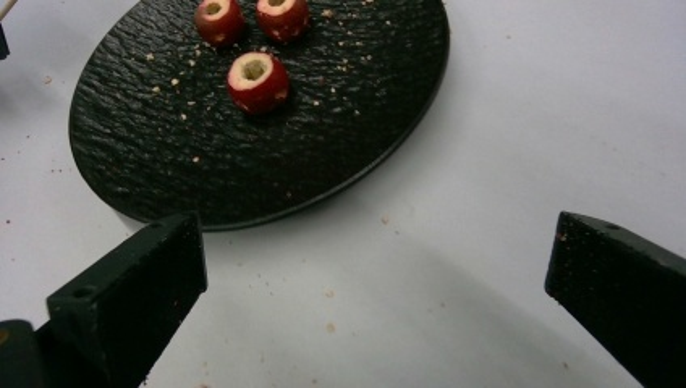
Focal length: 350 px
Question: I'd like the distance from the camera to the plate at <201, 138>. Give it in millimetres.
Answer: Around 183 mm.

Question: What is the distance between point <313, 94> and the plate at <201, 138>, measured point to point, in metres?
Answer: Around 0.063 m.

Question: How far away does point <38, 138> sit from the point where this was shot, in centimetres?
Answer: Around 22.3 cm.

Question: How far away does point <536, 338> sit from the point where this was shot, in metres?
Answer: Around 0.125 m.

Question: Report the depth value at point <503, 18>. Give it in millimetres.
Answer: Around 198 mm.

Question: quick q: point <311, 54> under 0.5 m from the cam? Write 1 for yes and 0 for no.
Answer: 1

